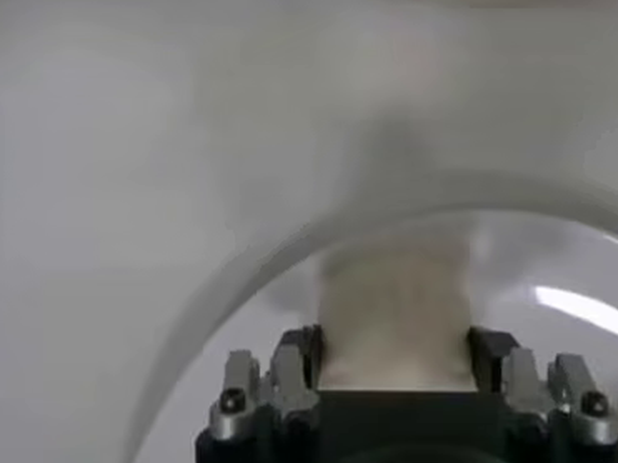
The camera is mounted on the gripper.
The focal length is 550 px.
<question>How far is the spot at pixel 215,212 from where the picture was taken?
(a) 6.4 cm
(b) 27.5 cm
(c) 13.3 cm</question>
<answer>b</answer>
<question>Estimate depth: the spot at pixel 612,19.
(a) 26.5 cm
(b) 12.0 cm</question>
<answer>a</answer>
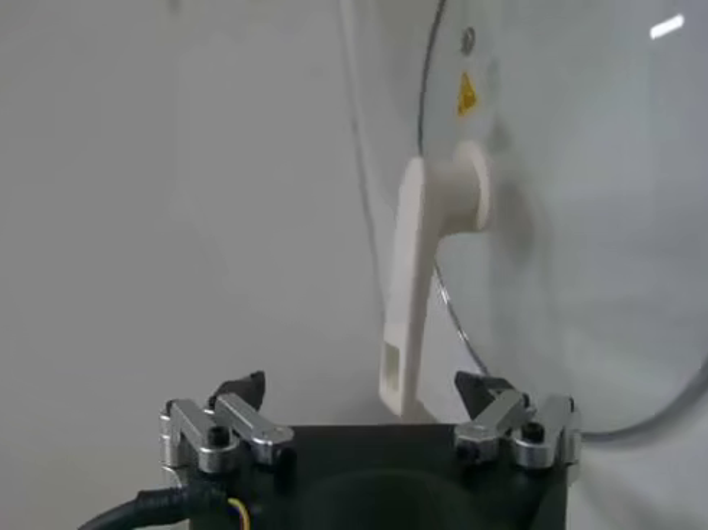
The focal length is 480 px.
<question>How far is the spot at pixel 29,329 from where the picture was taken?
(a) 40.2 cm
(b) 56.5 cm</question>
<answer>b</answer>
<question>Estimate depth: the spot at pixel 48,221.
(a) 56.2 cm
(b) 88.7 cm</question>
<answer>a</answer>
